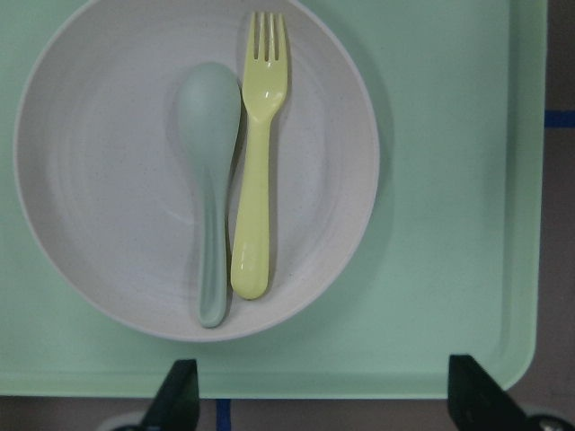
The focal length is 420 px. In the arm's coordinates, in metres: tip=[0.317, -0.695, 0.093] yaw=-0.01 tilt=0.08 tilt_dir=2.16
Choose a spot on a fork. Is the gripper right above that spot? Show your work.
Fork: at (264, 89)
Going straight down, the gripper lands at: (317, 304)
Offset right in the picture ≈ -0.028 m
Offset up in the picture ≈ 0.128 m
Picture right, in the arm's axes = (cos(yaw), sin(yaw)) = (cos(-0.01), sin(-0.01)) = (1.000, -0.010)
Picture up, in the arm's axes = (-sin(yaw), cos(yaw)) = (0.010, 1.000)
Move = offset right · picture right + offset up · picture up = -0.028 · (1.000, -0.010) + 0.128 · (0.010, 1.000) = (-0.027, 0.128) m
Goal = tip + move = (0.317, -0.695) + (-0.027, 0.128) = (0.290, -0.567) m
Length of the move = √((-0.027)² + 0.128²) = 0.131 m
Lined up (within 0.02 m)? 0.131 ≥ 0.02, so no
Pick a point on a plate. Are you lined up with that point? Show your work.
Plate: at (106, 192)
Going straight down, the gripper lands at: (317, 304)
Offset right in the picture ≈ -0.127 m
Offset up in the picture ≈ 0.072 m
Picture right, in the arm's axes = (cos(yaw), sin(yaw)) = (cos(-0.01), sin(-0.01)) = (1.000, -0.010)
Picture up, in the arm's axes = (-sin(yaw), cos(yaw)) = (0.010, 1.000)
Move = offset right · picture right + offset up · picture up = -0.127 · (1.000, -0.010) + 0.072 · (0.010, 1.000) = (-0.126, 0.073) m
Goal = tip + move = (0.317, -0.695) + (-0.126, 0.073) = (0.191, -0.622) m
Length of the move = √((-0.126)² + 0.073²) = 0.146 m
Lined up (within 0.02 m)? 0.146 ≥ 0.02, so no
